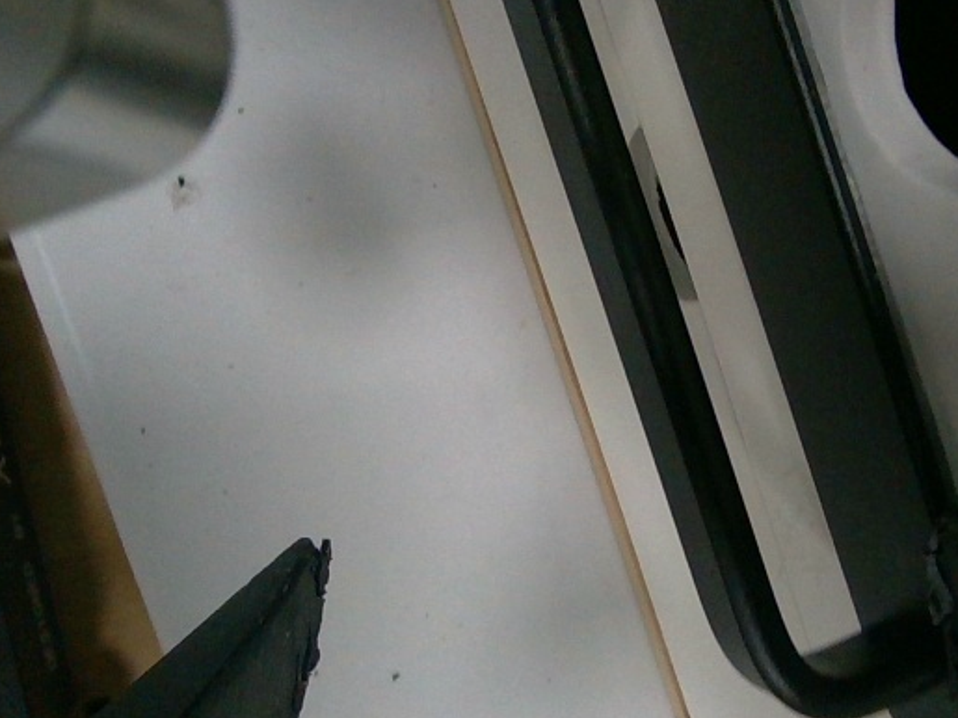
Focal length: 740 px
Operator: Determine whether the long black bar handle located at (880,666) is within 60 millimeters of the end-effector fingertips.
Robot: yes
